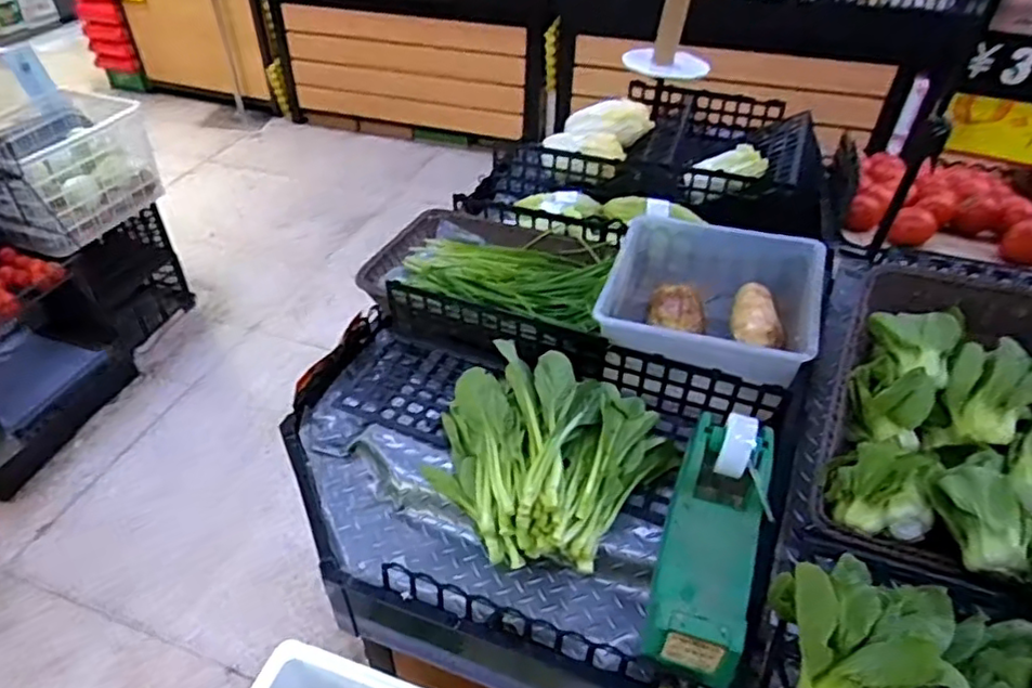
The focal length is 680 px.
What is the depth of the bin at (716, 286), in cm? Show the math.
Edge pixels: (601, 290), (821, 324)
Physical size ≈ 35.5 cm
Apparent size = √((821 - 601)² + (324 - 290)²) = 223 px
Distance = focal length × physical size / apparent size = 680 × 35.5 / 223 = 108.3 cm
